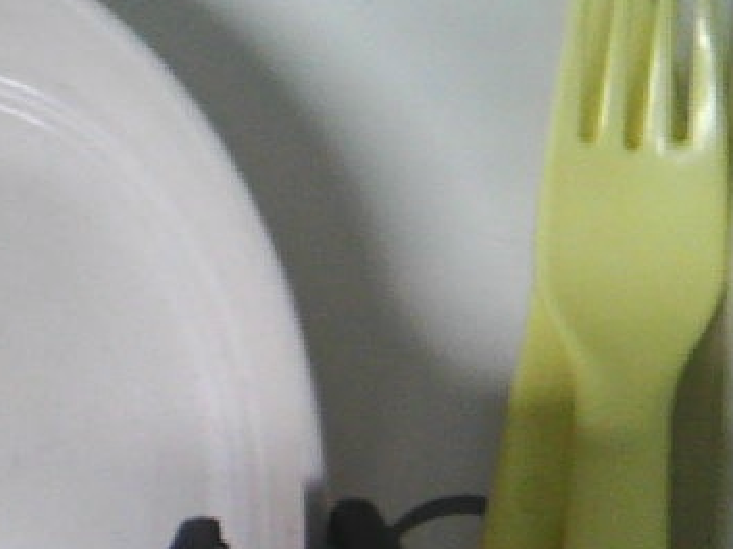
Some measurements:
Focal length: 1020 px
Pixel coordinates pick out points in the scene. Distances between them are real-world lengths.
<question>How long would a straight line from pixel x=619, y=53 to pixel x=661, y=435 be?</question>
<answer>Around 5.3 centimeters.</answer>
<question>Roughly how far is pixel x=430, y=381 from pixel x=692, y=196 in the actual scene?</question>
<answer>Around 4.6 centimeters.</answer>
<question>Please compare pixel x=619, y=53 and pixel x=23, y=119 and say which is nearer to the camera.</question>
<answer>Pixel x=619, y=53.</answer>
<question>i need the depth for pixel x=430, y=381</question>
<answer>Around 15.8 centimeters.</answer>
